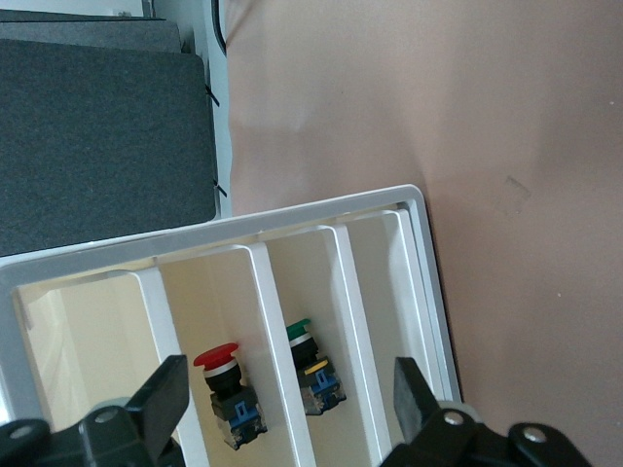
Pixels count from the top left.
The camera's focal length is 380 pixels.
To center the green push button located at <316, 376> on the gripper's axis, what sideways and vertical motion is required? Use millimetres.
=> Right by 12mm and down by 68mm.
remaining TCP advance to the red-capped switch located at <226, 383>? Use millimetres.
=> 138mm.
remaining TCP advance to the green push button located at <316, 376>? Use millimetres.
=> 149mm.
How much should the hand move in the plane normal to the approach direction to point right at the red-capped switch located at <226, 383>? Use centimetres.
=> Left by 6.2cm and down by 7.0cm.
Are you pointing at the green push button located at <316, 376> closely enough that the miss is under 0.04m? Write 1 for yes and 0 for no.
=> 0
